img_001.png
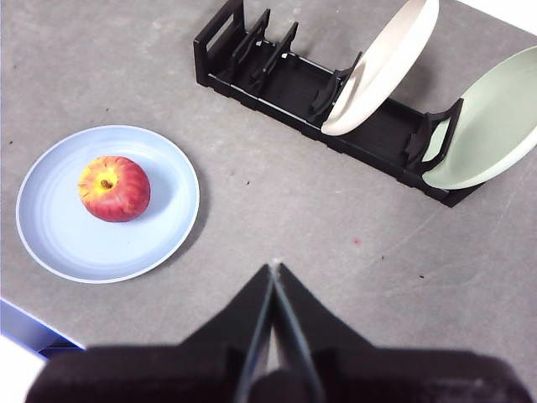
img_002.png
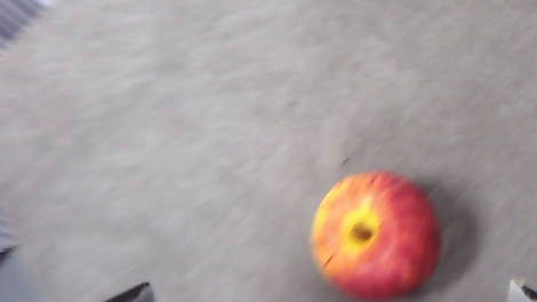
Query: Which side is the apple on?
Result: right
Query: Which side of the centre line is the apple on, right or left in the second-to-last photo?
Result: left
